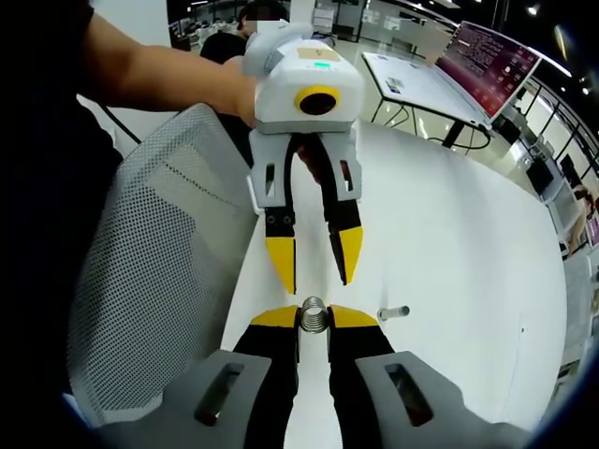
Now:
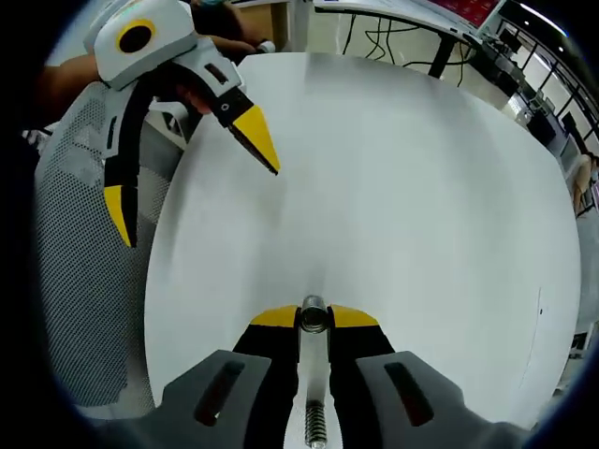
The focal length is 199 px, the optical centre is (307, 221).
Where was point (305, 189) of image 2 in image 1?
[370, 239]
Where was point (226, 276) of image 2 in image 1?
[319, 293]
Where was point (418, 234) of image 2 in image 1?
[434, 271]
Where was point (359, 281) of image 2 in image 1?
[402, 297]
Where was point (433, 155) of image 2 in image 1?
[445, 219]
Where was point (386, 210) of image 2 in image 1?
[416, 256]
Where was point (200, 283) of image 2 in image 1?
[298, 298]
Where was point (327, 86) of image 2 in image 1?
[377, 158]
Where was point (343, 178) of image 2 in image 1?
[393, 233]
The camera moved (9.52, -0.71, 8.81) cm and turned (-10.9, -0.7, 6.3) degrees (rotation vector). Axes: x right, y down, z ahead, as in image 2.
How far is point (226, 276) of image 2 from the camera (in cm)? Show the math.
Match in image 1: (319, 293)
Lens distortion: too large to triangulate
Depth by eye: about 15.7 cm
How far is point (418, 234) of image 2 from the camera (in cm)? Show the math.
Match in image 1: (434, 271)
Lens distortion: too large to triangulate
Depth by eye: about 16.9 cm
